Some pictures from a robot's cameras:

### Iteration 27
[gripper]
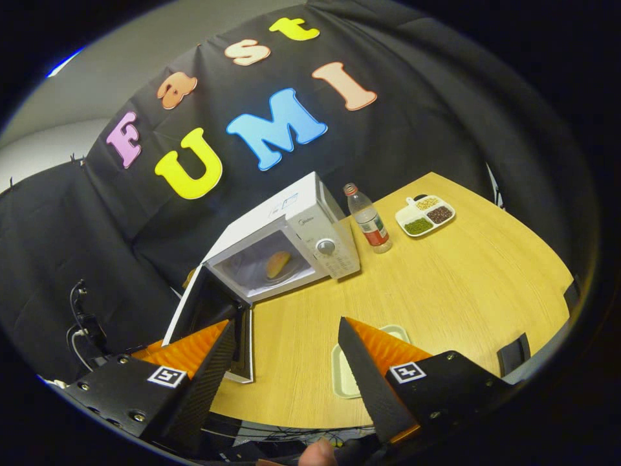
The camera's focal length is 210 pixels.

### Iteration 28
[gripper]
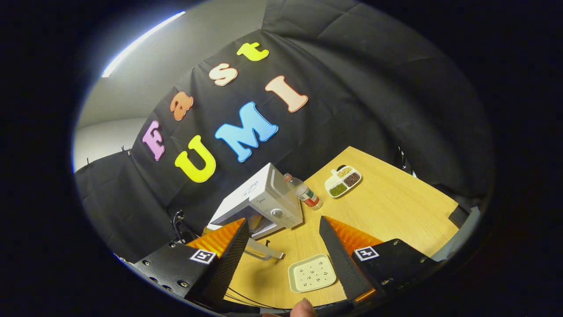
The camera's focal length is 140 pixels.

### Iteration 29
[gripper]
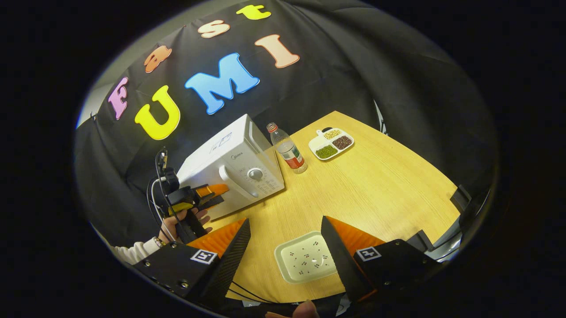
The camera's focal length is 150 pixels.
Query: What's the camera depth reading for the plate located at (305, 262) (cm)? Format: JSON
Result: {"result_cm": 25.7}
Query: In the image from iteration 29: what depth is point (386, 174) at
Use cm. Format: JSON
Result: {"result_cm": 31.9}
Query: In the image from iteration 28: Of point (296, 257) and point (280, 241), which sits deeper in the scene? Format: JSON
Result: {"result": "point (280, 241)"}
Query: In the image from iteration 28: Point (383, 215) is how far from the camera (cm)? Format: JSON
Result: {"result_cm": 29.6}
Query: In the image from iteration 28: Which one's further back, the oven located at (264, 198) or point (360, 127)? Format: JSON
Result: {"result": "point (360, 127)"}
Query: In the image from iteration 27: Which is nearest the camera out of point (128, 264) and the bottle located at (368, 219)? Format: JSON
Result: {"result": "bottle located at (368, 219)"}
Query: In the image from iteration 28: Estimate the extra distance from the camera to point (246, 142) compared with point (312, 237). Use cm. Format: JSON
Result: {"result_cm": 43.4}
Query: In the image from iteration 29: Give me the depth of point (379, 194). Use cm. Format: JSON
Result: {"result_cm": 29.5}
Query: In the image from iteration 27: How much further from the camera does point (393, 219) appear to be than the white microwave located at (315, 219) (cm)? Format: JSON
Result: {"result_cm": 18.1}
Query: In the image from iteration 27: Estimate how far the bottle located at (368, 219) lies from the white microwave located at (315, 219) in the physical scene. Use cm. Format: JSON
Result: {"result_cm": 13.6}
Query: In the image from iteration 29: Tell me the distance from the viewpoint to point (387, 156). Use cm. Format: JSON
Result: {"result_cm": 35.4}
